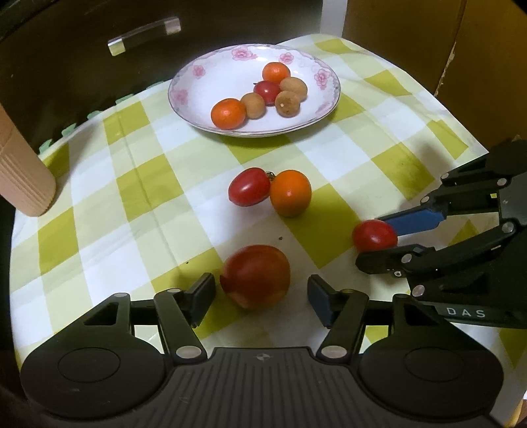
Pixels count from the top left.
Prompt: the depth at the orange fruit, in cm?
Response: The camera is 17.4 cm from the orange fruit.

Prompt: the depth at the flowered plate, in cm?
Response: The camera is 22.9 cm from the flowered plate.

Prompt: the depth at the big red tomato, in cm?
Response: The camera is 13.0 cm from the big red tomato.

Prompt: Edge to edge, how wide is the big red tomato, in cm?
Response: I'd say 4.0 cm.

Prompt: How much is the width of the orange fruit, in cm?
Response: My estimate is 3.2 cm.

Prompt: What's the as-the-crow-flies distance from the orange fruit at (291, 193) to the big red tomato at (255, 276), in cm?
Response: 7.1 cm or so.

